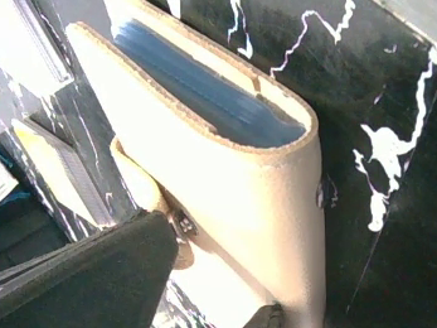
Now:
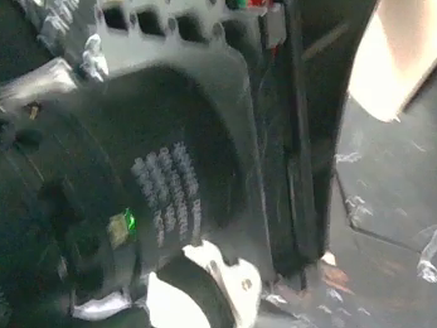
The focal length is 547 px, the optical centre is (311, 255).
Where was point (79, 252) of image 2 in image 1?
moved
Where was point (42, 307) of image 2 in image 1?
moved
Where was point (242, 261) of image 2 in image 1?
moved
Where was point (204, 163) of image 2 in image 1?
out of view
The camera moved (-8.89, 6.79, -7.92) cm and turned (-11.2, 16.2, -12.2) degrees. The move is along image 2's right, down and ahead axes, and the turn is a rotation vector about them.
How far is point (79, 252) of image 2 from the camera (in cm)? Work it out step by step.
Same point in image 1: it moved, so can't triangulate
Depth ≈ 12.9 cm
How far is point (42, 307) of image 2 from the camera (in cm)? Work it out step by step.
Same point in image 1: it moved, so can't triangulate
Depth ≈ 12.4 cm
